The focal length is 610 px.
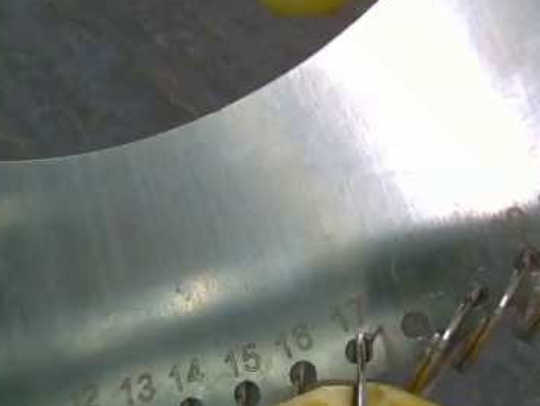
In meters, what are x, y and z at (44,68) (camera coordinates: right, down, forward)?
(-0.162, -0.098, 0.464)

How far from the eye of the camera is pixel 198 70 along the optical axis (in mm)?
509

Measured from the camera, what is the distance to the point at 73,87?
45.6cm

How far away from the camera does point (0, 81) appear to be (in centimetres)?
44.2

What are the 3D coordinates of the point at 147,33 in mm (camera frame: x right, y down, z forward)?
(-103, -146, 535)

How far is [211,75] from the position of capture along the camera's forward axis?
0.507 metres

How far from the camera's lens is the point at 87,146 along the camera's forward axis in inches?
16.22

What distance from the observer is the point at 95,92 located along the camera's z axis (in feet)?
1.498

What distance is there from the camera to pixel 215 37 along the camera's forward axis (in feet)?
1.823

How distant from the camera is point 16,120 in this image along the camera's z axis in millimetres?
417

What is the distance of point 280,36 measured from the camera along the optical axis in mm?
588
